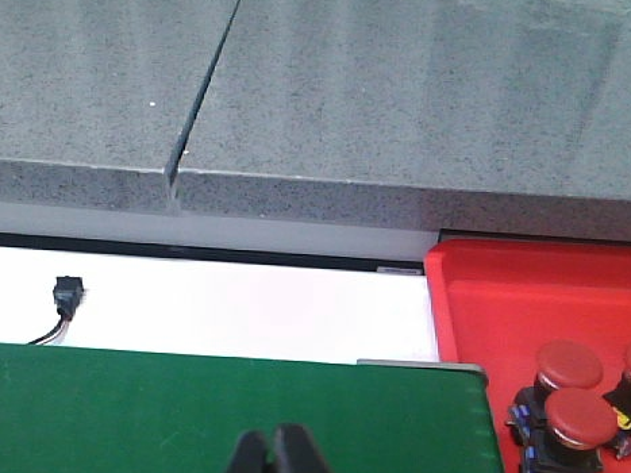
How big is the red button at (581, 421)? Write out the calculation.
True span ≈ 3.5 cm
Opposite edges: (581, 389), (581, 449)
Span in the image = 449 - 389 = 60 px
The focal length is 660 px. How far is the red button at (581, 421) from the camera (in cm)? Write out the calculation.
Distance from the camera = focal length × true span / span in the image = 660 × 3.5 / 60 = 38.5 cm
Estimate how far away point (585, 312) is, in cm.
54.3
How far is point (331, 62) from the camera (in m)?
0.68
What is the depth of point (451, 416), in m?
0.38
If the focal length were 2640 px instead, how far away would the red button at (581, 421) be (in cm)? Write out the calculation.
Distance from the camera = focal length × true span / span in the image = 2640 × 3.5 / 60 = 154.0 cm
